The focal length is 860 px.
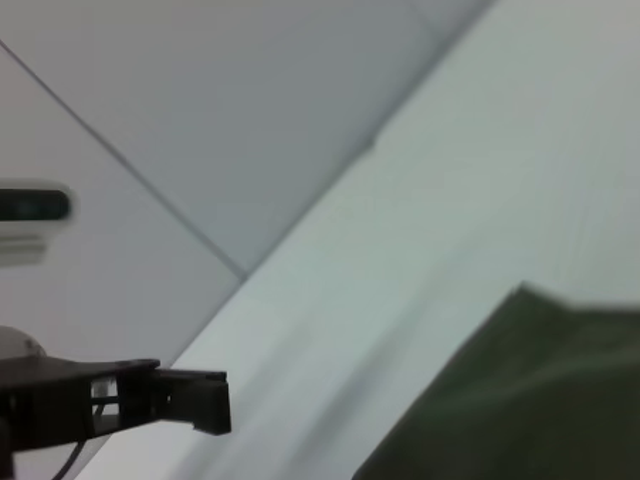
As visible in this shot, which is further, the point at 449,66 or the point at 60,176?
the point at 449,66

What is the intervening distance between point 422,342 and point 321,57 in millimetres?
515

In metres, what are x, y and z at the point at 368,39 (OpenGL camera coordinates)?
(0.057, 0.237, -1.020)

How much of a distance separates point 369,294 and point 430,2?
50.0cm

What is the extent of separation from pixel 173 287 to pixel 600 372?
0.602 metres

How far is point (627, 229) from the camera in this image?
494 mm

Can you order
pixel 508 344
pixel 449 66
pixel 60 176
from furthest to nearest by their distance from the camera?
1. pixel 449 66
2. pixel 60 176
3. pixel 508 344

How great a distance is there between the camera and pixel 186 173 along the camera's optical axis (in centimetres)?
93.5

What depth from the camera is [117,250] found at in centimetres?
90.8

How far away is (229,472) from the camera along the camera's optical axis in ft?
2.108

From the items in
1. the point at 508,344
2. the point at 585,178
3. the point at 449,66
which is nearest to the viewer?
the point at 508,344

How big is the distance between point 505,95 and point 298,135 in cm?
26.6

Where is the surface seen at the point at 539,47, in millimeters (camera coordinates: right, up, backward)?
(217, 190, -846)

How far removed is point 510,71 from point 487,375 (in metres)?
0.464

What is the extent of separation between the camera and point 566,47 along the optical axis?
795 millimetres

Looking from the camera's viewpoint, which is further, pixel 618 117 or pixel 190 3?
pixel 190 3

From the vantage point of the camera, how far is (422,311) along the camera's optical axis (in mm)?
605

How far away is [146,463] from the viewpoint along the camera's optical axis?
771 millimetres

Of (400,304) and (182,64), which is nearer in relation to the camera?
(400,304)

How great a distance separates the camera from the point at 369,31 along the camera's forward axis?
3.347 ft

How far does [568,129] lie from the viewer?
0.655 metres

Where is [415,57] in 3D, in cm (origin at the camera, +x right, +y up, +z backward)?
(11.6, 22.2, -104.8)

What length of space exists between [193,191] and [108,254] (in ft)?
0.369
